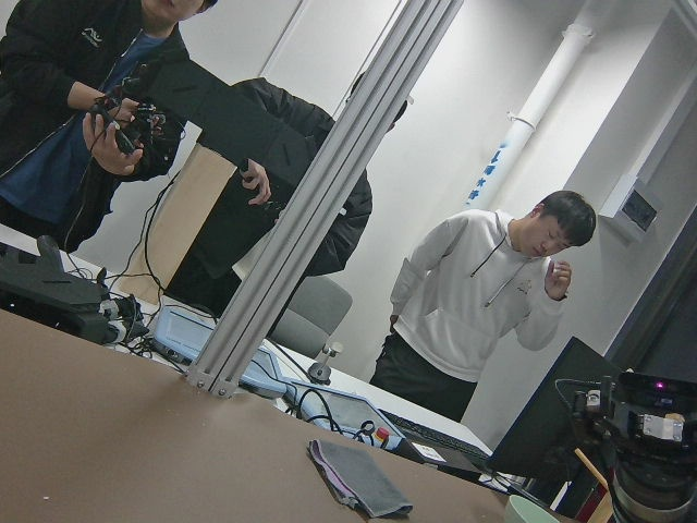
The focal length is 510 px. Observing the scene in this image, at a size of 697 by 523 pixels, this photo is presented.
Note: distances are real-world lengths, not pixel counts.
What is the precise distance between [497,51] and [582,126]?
2.209 ft

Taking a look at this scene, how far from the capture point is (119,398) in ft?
1.851

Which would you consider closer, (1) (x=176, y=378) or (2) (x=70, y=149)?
(1) (x=176, y=378)

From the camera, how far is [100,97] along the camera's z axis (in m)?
1.335

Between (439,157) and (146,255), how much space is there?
2.012 meters

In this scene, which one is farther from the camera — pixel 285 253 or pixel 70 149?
pixel 70 149

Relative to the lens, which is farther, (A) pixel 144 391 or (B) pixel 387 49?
(B) pixel 387 49

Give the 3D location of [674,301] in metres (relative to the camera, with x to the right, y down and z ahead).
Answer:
(1.846, 0.208, 2.864)

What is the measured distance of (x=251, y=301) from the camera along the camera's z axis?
0.695 metres

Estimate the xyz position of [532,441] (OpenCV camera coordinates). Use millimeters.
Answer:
(386, 374, 1069)

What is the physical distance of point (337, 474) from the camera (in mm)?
660

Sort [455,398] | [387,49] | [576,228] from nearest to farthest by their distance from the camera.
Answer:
[387,49] → [576,228] → [455,398]

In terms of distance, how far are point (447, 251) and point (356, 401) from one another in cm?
75.5

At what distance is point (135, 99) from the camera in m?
1.265

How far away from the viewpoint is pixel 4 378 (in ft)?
1.596

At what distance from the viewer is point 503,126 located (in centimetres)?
296.0

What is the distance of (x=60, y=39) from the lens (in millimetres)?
1338

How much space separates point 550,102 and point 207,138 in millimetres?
2126

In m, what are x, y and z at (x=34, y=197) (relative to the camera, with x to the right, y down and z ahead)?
(-0.885, -0.188, 1.421)

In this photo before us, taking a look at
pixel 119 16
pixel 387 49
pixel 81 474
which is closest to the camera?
pixel 81 474

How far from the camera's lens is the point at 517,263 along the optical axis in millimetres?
1782

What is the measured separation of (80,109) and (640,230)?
102.12 inches

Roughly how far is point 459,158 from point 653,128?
3.244 ft
